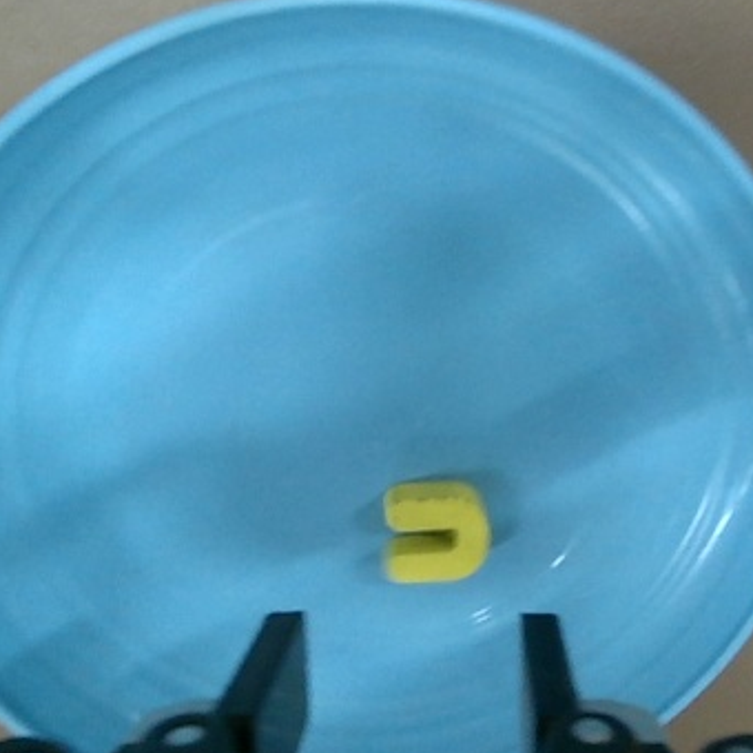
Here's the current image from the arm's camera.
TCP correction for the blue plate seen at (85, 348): Left: 2.7 in; up: 2.3 in
